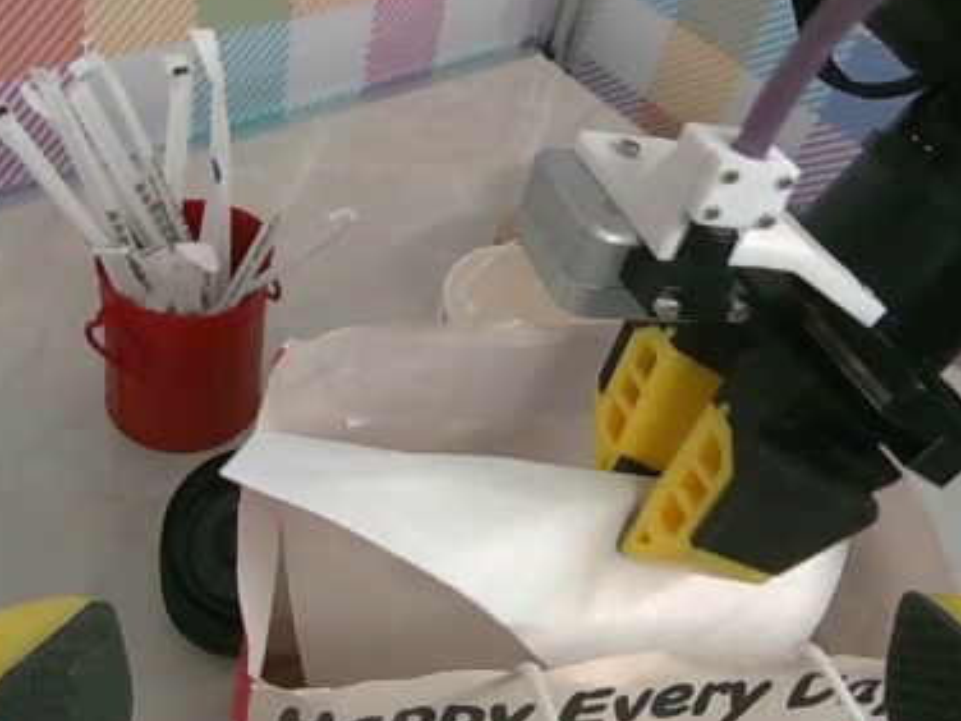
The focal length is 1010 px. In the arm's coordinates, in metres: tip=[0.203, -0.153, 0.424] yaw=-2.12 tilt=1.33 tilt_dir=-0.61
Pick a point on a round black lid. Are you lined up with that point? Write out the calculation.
Round black lid: pixel (200, 545)
Spot straight below the gripper: below the image
Offset right in the image: about -0.067 m
Offset up in the image: about 0.242 m
Image right, in the arm's axes = (cos(yaw), sin(yaw)) = (cos(-2.12), sin(-2.12)) = (-0.522, -0.853)
Image up, in the arm's axes = (-sin(yaw), cos(yaw)) = (0.853, -0.522)
Move = offset right * image right + offset up * image up = -0.067 * (-0.522, -0.853) + 0.242 * (0.853, -0.522) = (0.241, -0.069) m
New position = tip + move = (0.203, -0.153) + (0.241, -0.069) = (0.444, -0.222) m
Length of the move = sqrt(0.241^2 + (-0.069)^2) = 0.251 m
Lined up (within 0.02 m)? 0.251 >= 0.02, so no
